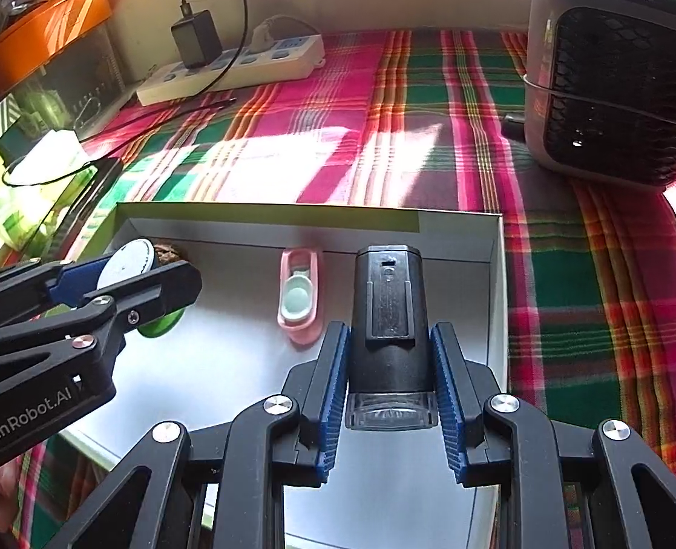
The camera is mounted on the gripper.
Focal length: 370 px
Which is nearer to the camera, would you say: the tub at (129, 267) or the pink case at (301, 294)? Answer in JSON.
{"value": "tub"}
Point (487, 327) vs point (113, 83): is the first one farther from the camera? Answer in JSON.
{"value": false}
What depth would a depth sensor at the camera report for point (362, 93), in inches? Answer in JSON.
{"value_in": 12.1}
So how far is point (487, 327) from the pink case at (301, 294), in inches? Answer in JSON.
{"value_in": 3.3}
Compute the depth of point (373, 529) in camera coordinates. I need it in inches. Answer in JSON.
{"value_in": 4.7}
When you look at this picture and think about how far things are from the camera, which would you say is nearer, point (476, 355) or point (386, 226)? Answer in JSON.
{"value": "point (476, 355)"}
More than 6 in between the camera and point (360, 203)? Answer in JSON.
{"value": true}
